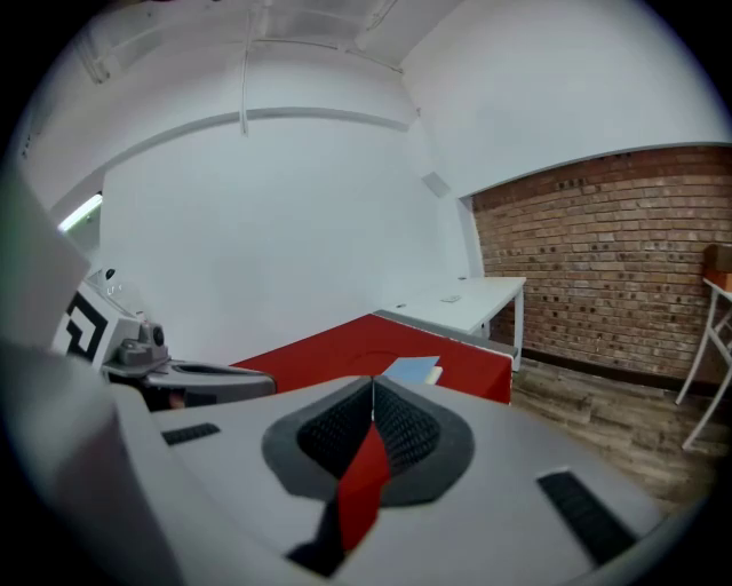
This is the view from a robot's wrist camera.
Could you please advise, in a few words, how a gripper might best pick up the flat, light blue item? Pinch it gently by an edge.
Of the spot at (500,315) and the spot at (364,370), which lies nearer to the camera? spot at (364,370)
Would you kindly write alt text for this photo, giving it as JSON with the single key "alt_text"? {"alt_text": "Fisheye view past a gripper toward a red tabletop, with white walls and a brick wall in the background."}
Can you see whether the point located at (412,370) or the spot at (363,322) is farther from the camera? spot at (363,322)
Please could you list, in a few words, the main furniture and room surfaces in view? Red table, white tables, white walls, brick wall, wood-look floor
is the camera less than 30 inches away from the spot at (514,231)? No
